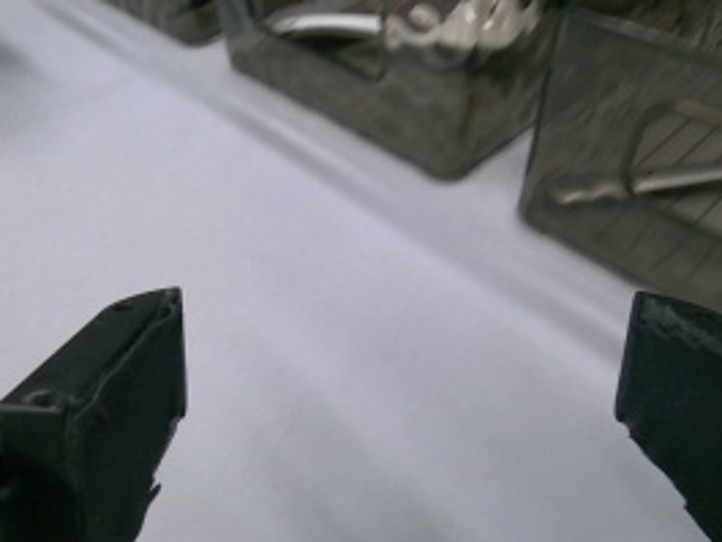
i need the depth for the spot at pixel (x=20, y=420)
Roughly 6.0 cm.
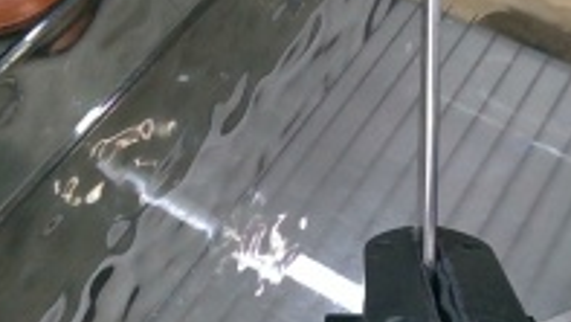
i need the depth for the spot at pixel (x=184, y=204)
Roughly 17.7 cm.
